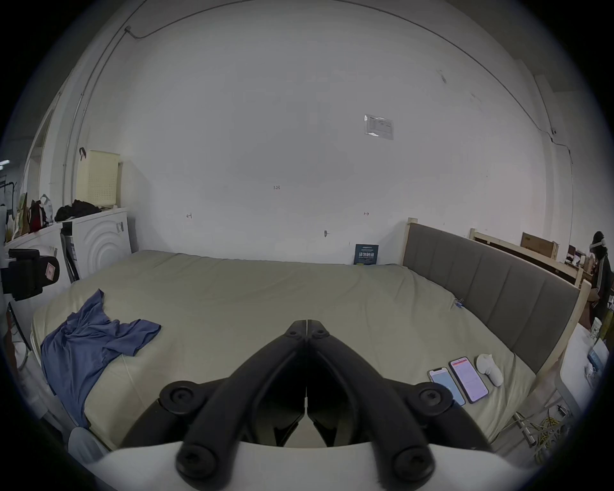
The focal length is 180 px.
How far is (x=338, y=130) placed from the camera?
1038 mm

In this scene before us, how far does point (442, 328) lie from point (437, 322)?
37 mm

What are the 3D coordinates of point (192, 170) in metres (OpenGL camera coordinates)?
(-0.810, 0.529, -1.045)

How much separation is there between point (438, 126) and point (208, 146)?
1.801m

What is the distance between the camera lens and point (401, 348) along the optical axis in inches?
17.36

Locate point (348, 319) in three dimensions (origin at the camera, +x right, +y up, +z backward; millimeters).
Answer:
(144, -258, -591)

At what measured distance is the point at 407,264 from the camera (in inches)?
43.74

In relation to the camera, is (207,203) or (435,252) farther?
(207,203)

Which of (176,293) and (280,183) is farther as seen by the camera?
(280,183)

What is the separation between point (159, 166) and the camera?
3.300ft

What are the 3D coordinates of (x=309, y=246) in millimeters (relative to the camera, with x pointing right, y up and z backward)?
(17, -8, -1225)

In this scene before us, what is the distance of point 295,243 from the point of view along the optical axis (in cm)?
121.3

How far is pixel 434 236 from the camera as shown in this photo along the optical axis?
0.857 m

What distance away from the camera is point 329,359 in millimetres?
71

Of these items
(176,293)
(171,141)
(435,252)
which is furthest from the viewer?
(171,141)

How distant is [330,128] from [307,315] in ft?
3.667

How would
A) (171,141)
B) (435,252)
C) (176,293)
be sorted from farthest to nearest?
(171,141)
(435,252)
(176,293)

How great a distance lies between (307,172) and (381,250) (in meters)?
0.758

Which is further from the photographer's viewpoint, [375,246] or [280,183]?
[375,246]

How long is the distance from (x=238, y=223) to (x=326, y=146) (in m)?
0.778

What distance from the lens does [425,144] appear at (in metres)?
1.066

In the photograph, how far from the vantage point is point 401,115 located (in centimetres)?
100.6

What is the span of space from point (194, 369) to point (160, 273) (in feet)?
2.216
